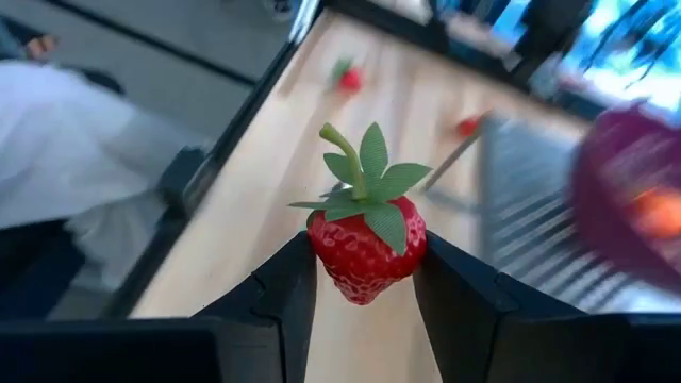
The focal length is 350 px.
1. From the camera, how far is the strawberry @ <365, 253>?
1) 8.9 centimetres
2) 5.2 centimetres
1
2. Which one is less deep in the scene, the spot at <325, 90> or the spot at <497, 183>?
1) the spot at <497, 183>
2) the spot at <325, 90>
1
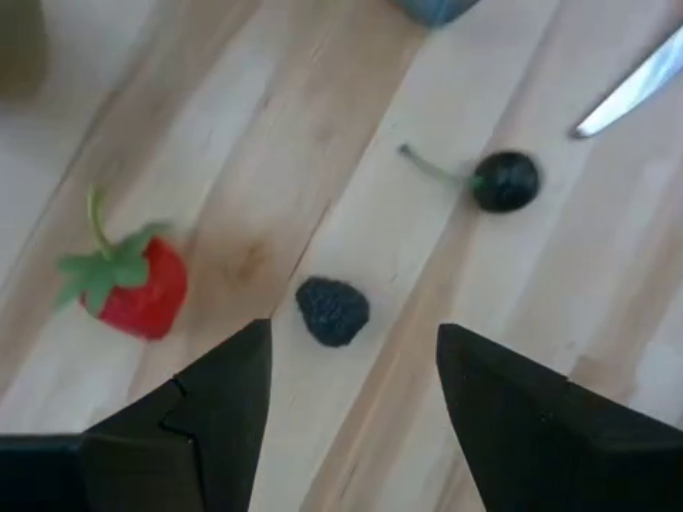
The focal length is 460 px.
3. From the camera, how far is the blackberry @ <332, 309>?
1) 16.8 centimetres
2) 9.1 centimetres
1
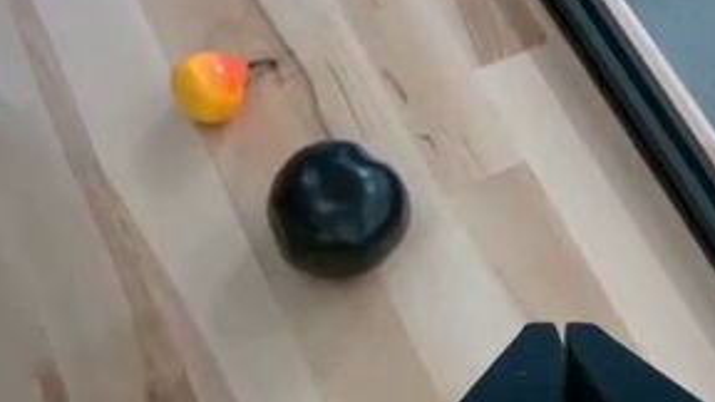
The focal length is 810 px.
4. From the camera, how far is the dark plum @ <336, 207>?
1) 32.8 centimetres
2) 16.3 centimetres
1
